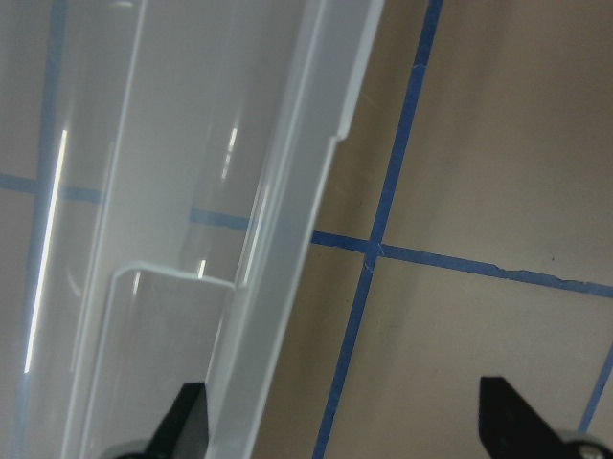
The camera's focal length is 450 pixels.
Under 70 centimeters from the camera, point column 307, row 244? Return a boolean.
True
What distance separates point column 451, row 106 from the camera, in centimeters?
~32.3 centimeters.
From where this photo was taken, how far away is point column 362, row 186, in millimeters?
~330 millimeters.
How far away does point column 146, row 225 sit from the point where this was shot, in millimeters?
~319 millimeters.
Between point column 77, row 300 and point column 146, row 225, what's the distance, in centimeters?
~7.7 centimeters.
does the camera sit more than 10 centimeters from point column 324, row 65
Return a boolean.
True
